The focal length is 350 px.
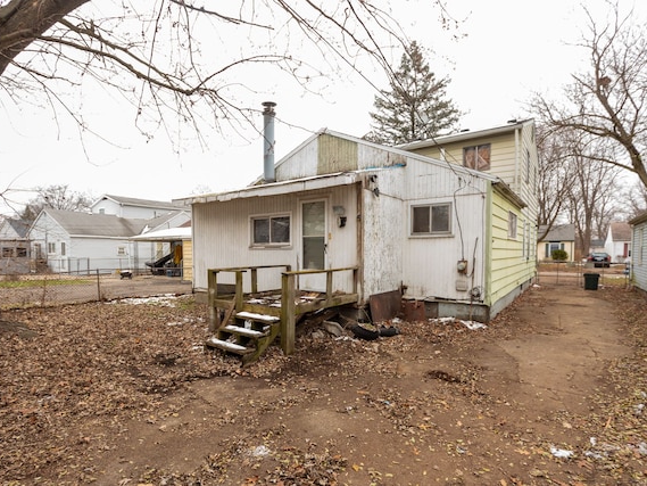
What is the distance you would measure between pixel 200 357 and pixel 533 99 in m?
20.3

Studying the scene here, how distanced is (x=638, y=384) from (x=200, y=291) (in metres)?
9.19

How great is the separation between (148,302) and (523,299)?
11.9 metres

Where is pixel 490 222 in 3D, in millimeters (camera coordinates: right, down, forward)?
(3467, -427, 7489)

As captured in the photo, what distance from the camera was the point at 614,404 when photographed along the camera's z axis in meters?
4.00

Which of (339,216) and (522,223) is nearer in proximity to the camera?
(339,216)

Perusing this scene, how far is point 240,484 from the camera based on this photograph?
2512 mm

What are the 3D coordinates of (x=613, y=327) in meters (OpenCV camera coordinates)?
(6.29, 1.83, 7.92)

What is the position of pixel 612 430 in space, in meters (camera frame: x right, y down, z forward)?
(2.72, 1.77, 3.43)

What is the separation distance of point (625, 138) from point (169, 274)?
24050 millimetres

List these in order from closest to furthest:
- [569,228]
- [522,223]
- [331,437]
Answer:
1. [331,437]
2. [522,223]
3. [569,228]

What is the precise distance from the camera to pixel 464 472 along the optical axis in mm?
2769

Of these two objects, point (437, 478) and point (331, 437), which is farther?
point (331, 437)

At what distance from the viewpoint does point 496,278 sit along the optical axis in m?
8.20

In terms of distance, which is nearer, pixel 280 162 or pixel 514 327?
pixel 514 327

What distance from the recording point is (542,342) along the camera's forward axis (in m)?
6.71

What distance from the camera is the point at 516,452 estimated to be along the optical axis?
3.07 meters

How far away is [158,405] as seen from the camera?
12.2 feet

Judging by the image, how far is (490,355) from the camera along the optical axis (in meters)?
5.82

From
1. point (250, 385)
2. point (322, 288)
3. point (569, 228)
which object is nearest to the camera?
point (250, 385)

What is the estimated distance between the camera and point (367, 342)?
6.30 meters

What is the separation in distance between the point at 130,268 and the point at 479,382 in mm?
27854

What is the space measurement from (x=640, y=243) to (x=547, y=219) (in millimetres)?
12488
